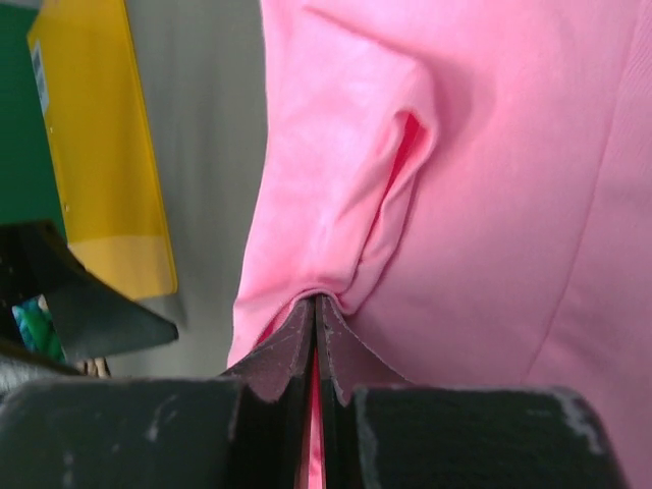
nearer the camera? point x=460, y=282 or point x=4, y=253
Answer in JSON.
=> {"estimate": "point x=460, y=282"}
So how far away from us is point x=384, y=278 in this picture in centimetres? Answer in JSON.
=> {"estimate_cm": 12.7}
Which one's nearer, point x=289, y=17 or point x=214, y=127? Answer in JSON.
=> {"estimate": "point x=289, y=17"}
